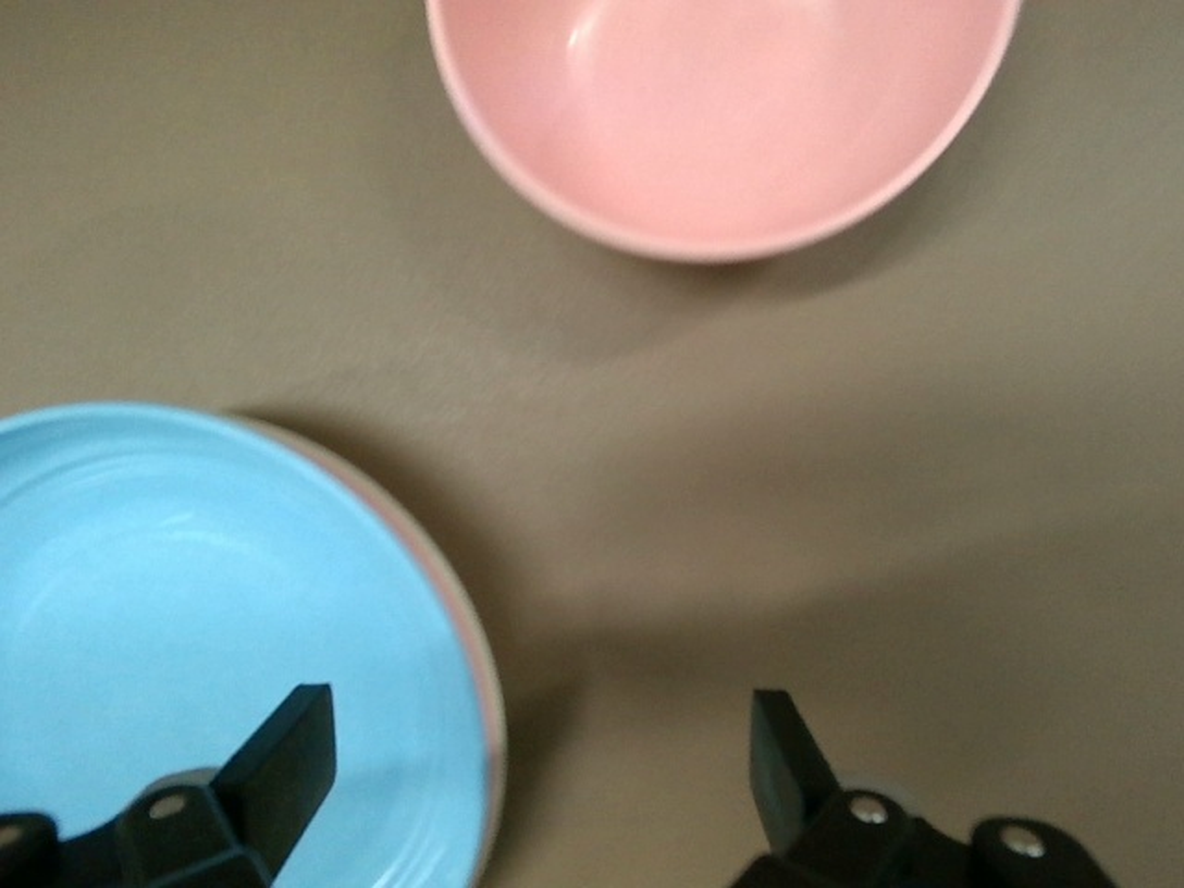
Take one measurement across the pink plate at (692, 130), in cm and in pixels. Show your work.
Real size: about 11.2 cm
Opposite edges: (468, 130), (957, 130)
Size in pixels = 957 - 468 = 489 px
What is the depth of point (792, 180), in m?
0.20
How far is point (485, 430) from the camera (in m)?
0.23
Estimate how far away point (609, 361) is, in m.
0.22
